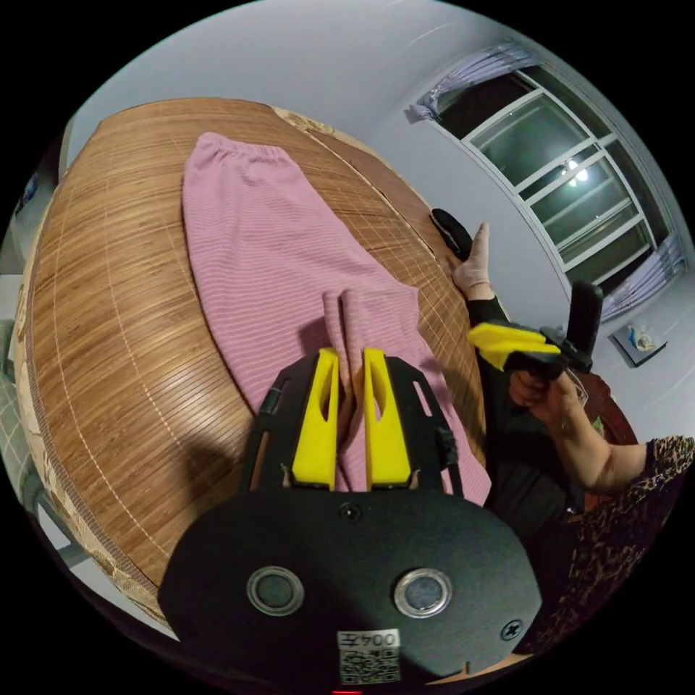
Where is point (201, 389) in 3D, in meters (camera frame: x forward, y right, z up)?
(0.130, -0.112, -0.027)

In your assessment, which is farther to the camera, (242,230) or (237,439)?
(242,230)

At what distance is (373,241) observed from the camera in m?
0.38

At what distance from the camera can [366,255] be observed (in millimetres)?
298

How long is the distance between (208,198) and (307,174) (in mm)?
302

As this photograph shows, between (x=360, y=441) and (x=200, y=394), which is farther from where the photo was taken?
(x=360, y=441)

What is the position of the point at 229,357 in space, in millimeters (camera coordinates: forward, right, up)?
(141, -92, -3)

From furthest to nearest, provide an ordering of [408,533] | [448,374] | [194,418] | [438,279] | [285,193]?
[438,279], [448,374], [285,193], [194,418], [408,533]

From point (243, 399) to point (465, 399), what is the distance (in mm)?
392

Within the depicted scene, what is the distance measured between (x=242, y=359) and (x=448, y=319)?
1.459ft

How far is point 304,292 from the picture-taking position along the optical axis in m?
0.21

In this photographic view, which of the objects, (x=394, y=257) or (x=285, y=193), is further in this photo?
(x=394, y=257)

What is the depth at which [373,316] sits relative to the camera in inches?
9.59

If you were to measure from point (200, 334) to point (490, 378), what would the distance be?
1.927 ft

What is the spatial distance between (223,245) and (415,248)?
50.0 centimetres

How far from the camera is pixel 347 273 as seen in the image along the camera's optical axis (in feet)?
0.87

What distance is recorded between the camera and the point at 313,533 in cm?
4.1

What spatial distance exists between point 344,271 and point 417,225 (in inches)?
22.19

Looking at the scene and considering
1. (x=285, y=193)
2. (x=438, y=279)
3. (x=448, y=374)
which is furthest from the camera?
(x=438, y=279)

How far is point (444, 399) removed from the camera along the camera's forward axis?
11.05 inches

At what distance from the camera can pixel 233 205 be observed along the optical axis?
0.567 feet

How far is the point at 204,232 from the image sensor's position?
0.486 feet

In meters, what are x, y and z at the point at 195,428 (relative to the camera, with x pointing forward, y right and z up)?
(0.117, -0.111, -0.054)
